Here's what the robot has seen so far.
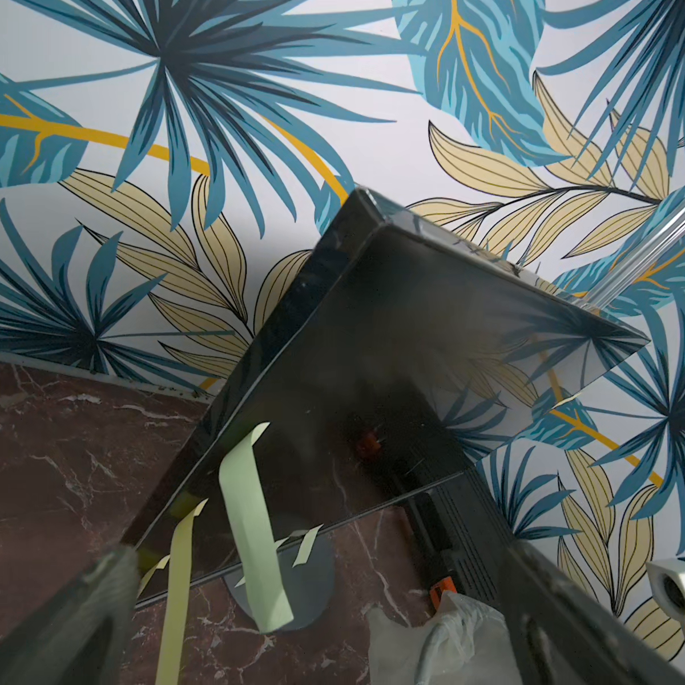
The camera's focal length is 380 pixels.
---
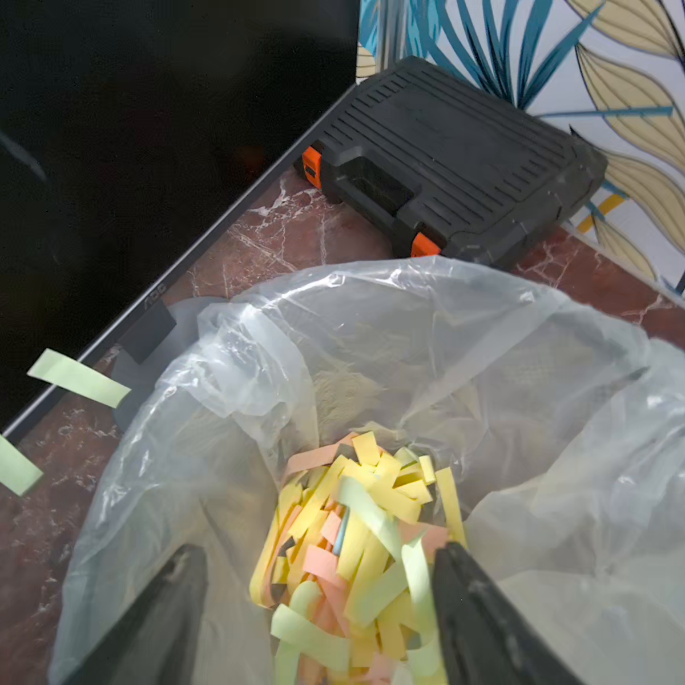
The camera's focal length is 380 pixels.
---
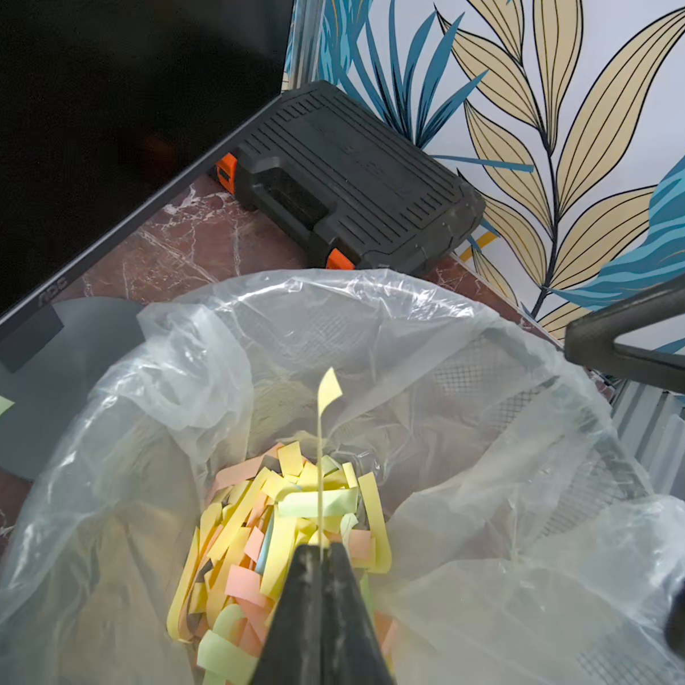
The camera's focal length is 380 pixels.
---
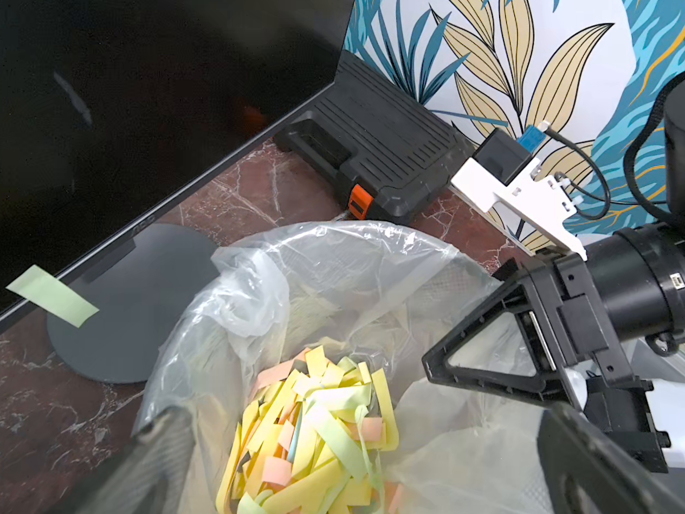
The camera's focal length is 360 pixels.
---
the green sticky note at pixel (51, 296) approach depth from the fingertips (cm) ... 15
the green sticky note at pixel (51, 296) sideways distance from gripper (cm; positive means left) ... +23
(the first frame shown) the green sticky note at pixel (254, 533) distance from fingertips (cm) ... 6
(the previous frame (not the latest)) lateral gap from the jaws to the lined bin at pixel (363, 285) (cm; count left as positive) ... -2
